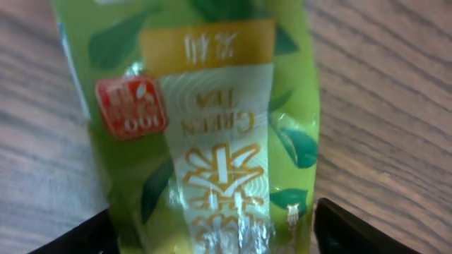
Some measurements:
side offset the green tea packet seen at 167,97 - left by 16 millimetres
